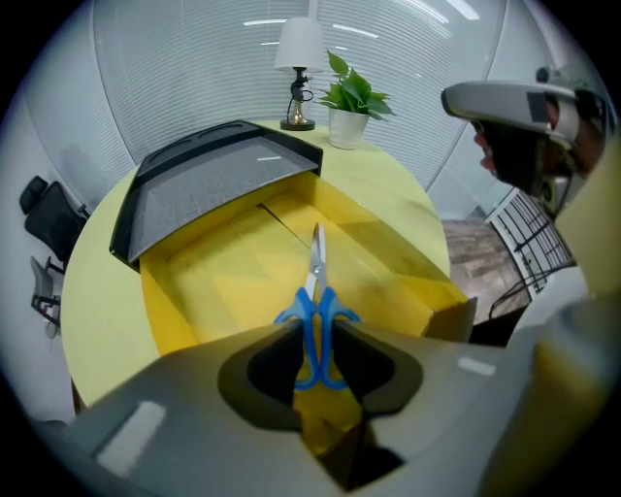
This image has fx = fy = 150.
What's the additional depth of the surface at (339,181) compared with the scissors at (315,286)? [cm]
11.9 cm
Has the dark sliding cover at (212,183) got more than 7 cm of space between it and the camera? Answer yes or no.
yes
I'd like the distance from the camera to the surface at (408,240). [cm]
17.9 cm
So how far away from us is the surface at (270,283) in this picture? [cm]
12.9 cm
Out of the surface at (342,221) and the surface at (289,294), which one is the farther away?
the surface at (342,221)
